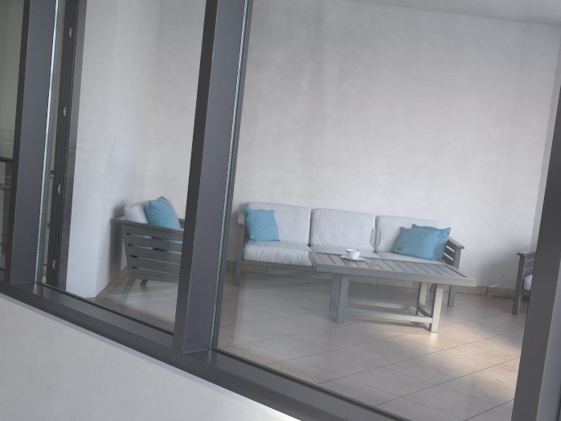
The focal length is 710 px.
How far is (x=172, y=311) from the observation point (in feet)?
8.87

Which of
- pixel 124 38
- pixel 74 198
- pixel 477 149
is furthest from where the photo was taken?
pixel 74 198

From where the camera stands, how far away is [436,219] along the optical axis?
197 centimetres

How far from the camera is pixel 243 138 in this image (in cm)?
247

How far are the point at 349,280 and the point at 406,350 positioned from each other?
0.28 metres

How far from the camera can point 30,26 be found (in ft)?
10.5

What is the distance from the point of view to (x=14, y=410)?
3.16m

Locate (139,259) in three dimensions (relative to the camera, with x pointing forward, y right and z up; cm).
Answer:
(284, -56, -20)

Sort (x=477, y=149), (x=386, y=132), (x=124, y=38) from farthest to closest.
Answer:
1. (x=124, y=38)
2. (x=386, y=132)
3. (x=477, y=149)

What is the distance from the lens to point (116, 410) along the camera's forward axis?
2.65 meters

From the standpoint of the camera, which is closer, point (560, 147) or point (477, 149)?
point (560, 147)

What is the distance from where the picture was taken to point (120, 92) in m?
2.95

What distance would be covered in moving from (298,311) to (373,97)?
2.34ft

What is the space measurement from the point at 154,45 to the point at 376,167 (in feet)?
3.83

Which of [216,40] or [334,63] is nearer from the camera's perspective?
[334,63]

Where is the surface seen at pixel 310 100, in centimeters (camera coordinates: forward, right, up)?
(228, 10, 35)

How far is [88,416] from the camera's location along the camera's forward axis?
277 centimetres

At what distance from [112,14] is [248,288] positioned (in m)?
1.36

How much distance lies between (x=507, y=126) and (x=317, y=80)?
0.65 metres

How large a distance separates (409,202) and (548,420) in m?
0.68

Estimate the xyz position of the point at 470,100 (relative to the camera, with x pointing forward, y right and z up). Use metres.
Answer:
(1.91, 0.51, 0.29)

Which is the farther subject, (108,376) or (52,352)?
(52,352)

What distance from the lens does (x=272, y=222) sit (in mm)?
2372
